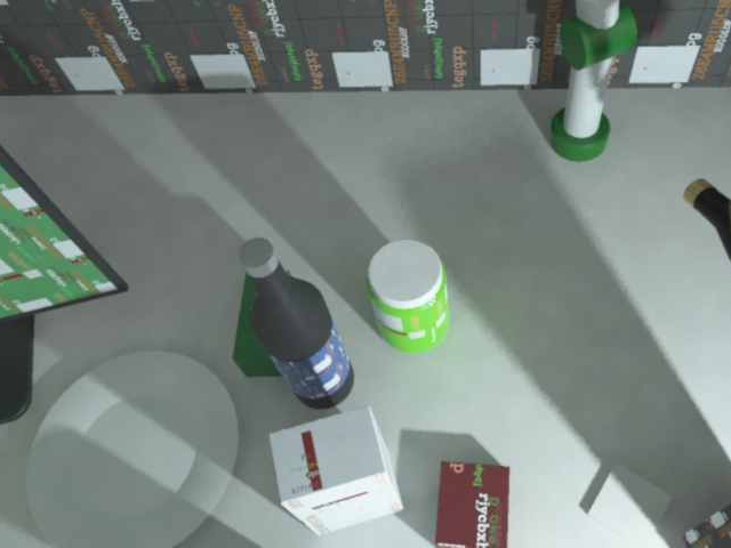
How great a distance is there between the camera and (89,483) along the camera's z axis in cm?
83.8

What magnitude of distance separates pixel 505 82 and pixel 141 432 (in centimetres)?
69.0

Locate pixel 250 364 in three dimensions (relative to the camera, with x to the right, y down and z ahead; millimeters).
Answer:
(-135, 107, 843)

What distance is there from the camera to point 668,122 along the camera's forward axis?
97.9 centimetres

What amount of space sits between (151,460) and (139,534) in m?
0.08

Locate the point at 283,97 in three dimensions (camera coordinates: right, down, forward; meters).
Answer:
(-0.125, -0.272, 1.101)

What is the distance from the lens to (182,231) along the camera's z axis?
1002 millimetres

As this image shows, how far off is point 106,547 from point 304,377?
0.957 feet

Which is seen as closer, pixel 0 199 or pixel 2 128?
pixel 0 199

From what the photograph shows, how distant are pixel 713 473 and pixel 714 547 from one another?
123 millimetres

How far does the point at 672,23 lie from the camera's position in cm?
91.1

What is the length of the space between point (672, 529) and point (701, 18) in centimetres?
63.3

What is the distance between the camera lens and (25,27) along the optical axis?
1046 millimetres

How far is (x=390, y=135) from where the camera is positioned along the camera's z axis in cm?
103.6

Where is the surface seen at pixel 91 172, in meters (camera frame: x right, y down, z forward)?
(-0.406, -0.150, 1.078)

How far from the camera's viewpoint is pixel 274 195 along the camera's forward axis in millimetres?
1011

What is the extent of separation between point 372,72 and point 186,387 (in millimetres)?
521

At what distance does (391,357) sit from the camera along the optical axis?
86.6 centimetres

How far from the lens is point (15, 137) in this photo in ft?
3.72
